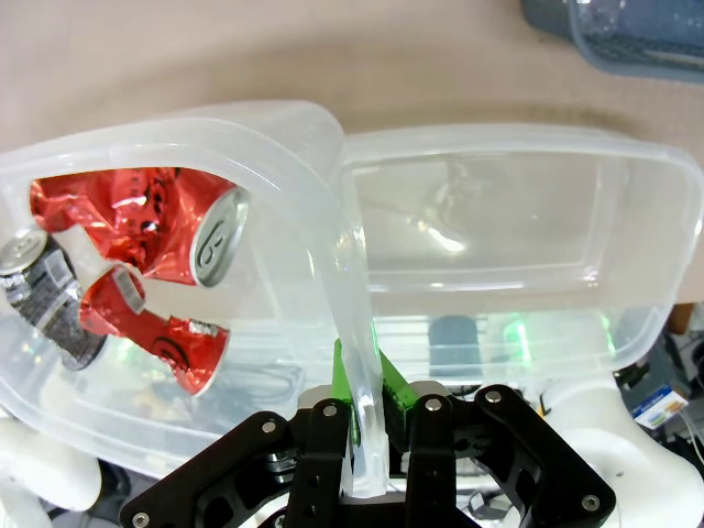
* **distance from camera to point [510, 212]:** 0.338 m
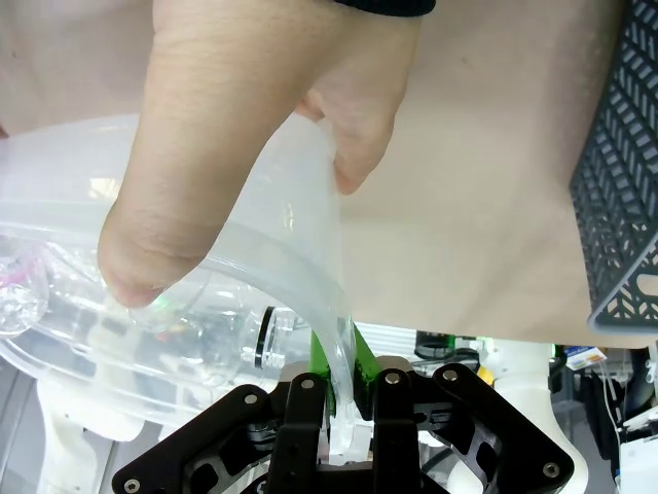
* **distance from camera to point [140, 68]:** 0.250 m
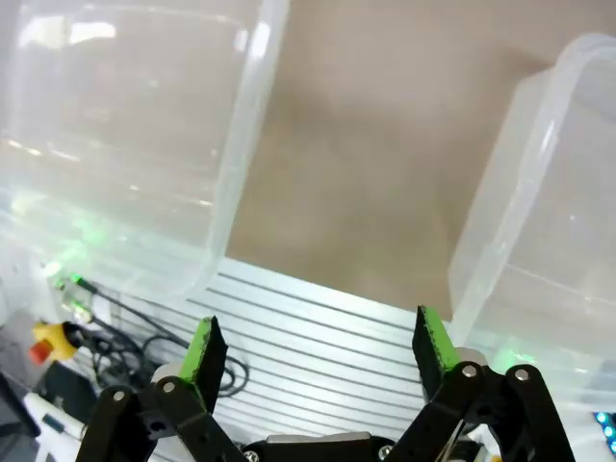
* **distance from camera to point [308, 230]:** 0.259 m
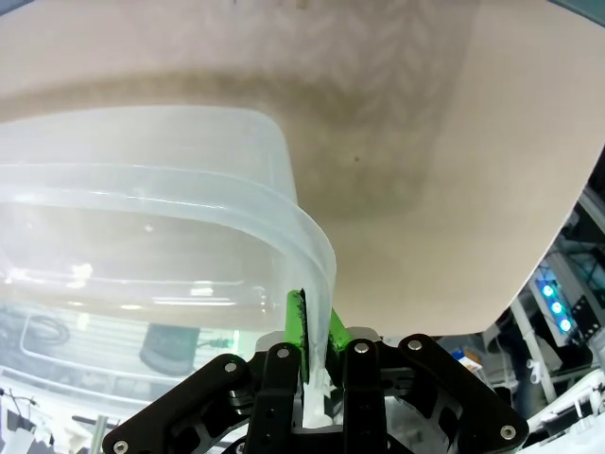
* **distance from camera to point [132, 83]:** 0.152 m
